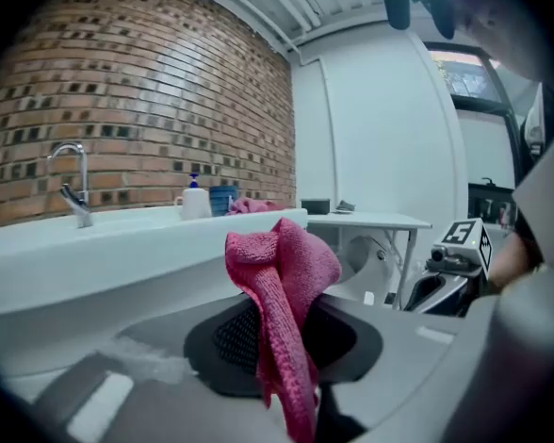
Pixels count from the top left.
The distance between the lens and pixel (352, 149) is 993 mm.
Seen from the camera, of pixel (254, 139) and the cloth at (286, 277) the further one is pixel (254, 139).
The camera is separated from pixel (284, 335) by 68 mm.
Pixel (315, 255) sits 92 mm from the camera.
The estimated depth of pixel (356, 148) from the camera is 976 mm.
The depth of pixel (143, 205) is 409 mm.
The range from the camera to pixel (358, 221) is 507 mm.
